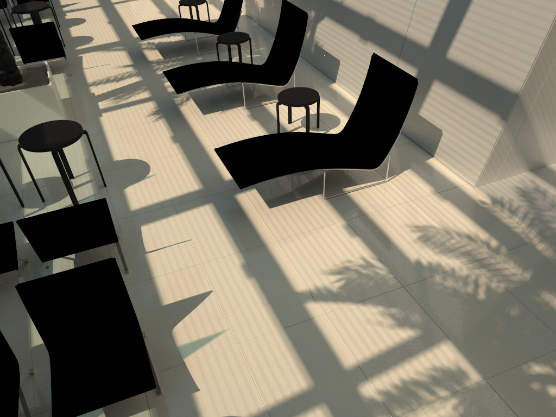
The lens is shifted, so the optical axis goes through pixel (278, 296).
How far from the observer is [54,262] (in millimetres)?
4878

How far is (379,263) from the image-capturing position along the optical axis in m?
4.64

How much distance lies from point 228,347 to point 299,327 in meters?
0.64

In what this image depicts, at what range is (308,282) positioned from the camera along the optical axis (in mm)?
4501

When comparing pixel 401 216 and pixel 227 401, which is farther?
pixel 401 216

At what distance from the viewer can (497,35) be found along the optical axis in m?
4.91

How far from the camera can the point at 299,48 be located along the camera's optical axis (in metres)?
6.92

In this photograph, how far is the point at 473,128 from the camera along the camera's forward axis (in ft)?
17.6

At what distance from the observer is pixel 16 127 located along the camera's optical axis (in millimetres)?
6726

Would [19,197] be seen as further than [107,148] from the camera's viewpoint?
No

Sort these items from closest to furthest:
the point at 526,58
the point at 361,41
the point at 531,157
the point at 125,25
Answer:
the point at 526,58 → the point at 531,157 → the point at 361,41 → the point at 125,25

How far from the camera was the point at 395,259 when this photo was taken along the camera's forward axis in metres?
4.67

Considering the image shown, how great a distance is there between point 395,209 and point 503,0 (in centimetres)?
230

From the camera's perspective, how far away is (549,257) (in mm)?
4601

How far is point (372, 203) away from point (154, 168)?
284 cm

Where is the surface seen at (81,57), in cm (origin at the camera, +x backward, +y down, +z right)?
(-911, -459, -379)

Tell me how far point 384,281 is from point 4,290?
3.67m

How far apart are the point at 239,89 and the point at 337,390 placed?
587cm

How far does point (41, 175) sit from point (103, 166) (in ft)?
2.58

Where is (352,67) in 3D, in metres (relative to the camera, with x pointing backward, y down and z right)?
(-7.27, -3.52, 1.14)

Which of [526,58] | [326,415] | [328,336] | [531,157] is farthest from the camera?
[531,157]

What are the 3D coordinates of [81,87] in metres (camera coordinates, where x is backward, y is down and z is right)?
(-8.09, -3.58, -3.37)
